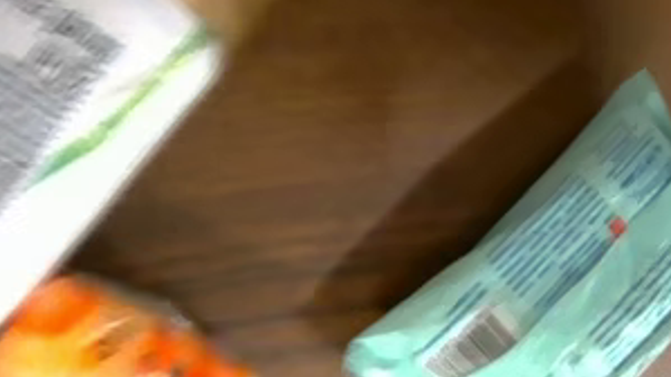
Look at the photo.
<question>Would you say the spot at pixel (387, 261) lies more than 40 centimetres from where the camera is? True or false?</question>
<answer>false</answer>
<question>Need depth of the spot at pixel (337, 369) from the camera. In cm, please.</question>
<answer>21.5 centimetres</answer>
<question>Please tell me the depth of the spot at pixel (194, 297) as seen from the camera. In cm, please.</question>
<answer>20.1 centimetres</answer>
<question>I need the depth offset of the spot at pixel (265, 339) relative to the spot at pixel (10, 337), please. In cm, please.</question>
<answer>4.6 centimetres</answer>
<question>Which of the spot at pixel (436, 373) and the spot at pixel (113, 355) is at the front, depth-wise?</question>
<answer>the spot at pixel (113, 355)</answer>
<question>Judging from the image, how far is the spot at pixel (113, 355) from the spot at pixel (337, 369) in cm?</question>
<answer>6.9 centimetres</answer>
